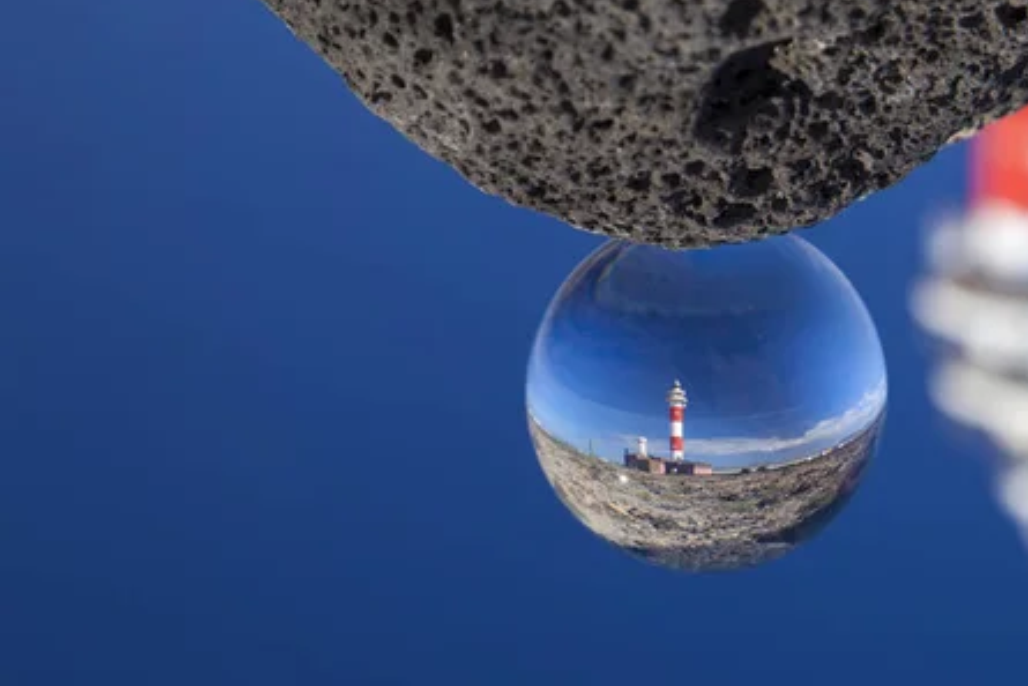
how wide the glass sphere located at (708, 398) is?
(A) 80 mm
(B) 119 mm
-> (A) 80 mm
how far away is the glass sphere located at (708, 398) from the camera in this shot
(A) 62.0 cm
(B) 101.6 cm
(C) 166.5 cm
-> (A) 62.0 cm
